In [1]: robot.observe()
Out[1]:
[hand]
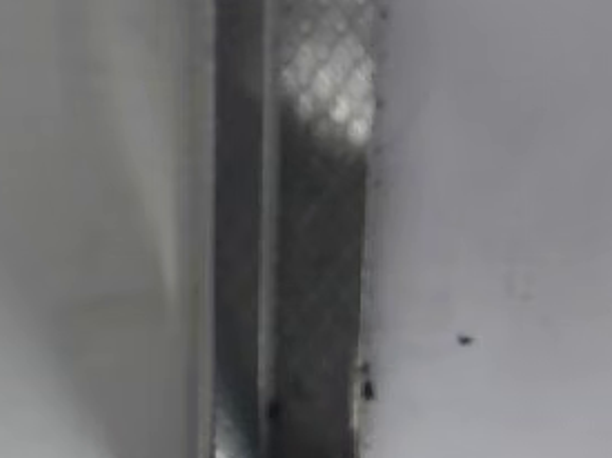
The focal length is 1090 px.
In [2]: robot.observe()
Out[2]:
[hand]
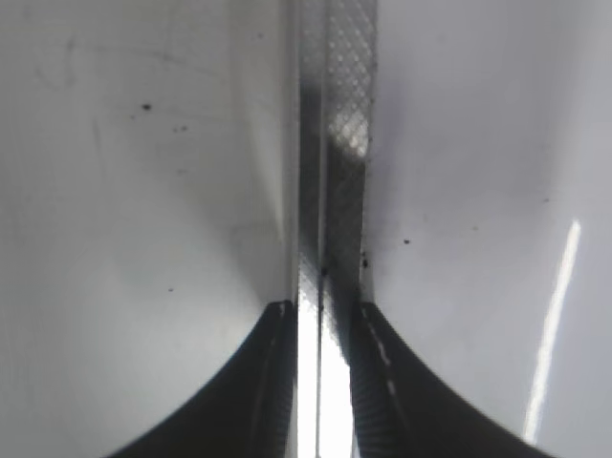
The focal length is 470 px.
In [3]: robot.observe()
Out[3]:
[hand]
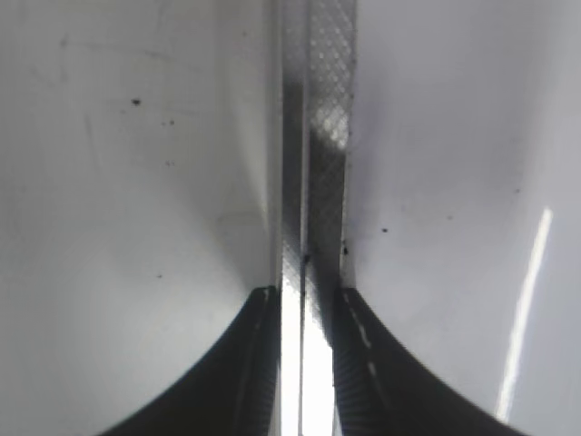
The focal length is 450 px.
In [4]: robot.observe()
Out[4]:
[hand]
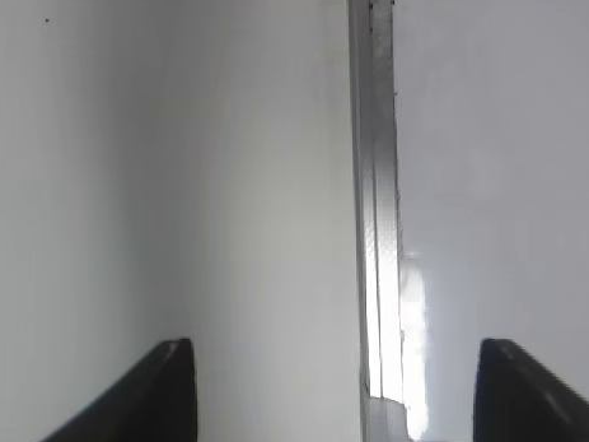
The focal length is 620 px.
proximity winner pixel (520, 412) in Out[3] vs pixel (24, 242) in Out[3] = pixel (24, 242) in Out[3]
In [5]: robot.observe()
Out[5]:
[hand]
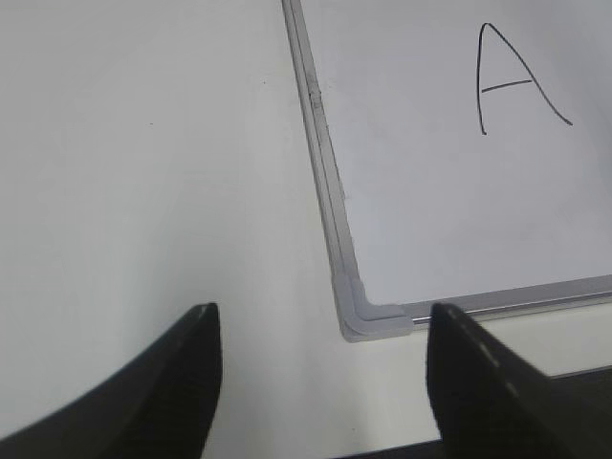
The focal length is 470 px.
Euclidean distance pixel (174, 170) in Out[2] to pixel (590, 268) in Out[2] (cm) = 12
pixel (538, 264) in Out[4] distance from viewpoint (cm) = 31
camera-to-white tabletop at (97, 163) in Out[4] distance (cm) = 32
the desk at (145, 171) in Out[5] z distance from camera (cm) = 42
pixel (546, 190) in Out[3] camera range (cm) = 13
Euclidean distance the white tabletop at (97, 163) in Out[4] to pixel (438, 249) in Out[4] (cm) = 18
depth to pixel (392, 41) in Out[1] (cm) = 11
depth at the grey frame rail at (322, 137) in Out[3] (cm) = 11
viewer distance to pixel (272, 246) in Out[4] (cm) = 32
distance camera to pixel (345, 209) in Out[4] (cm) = 31
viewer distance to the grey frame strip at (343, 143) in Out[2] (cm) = 11
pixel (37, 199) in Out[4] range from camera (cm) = 32
